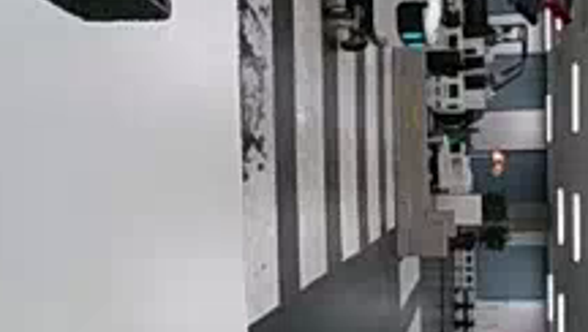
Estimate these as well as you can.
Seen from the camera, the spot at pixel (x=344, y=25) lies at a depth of 13 ft.
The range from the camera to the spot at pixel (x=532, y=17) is 20 ft.
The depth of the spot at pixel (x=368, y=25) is 12 ft.
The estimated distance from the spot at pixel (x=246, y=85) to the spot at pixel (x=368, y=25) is 5 ft.
